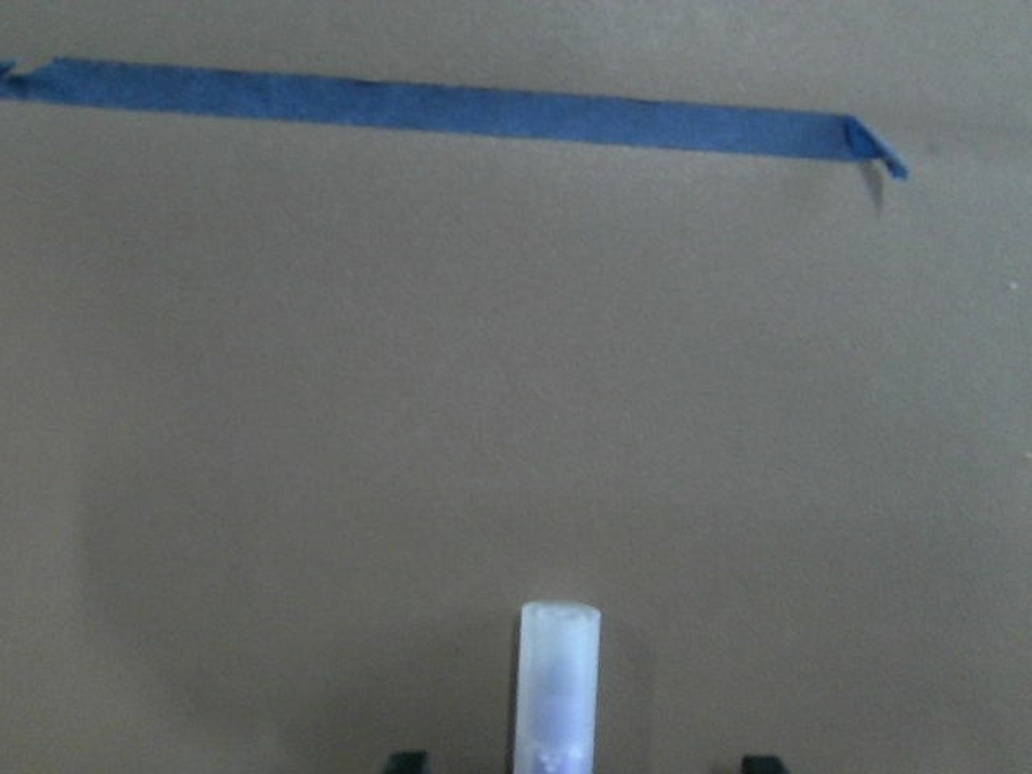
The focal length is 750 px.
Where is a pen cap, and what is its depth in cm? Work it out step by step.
Position in the image: (560, 686)
Endpoints: (514, 686), (598, 691)
Size in the image = sqrt((598 - 514)**2 + (691 - 686)**2) = 84 px
Actual size ~ 1.7 cm
Distance from the camera = focal length * actual size / size in the image = 750 * 1.7 / 84 = 15.2 cm
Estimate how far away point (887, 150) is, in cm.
15.9
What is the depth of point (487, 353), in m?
0.157
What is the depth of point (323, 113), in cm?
15.7
